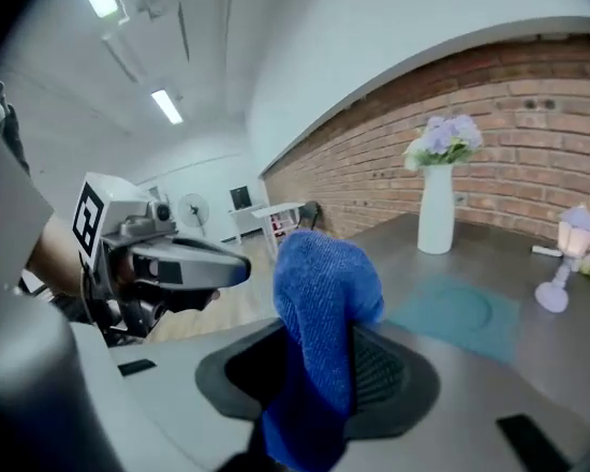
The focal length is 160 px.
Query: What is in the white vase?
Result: Purple and white flowers
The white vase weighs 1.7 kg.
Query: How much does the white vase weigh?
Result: The white vase weighs 1.7 kg.
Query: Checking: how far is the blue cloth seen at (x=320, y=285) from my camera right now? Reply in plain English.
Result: It's about 84mm away.
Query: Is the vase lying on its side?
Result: No, the vase is standing upright.
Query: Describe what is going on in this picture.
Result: A gripper with dark jaws is holding a bunched-up cloth above a grey table. Another gripper device with a black-and-white marker is on the left, and a vase of flowers and a small lamp-like object stand on the table to the right. Behind them is a brick wall, and the rest of the room is pale with ceiling lights.
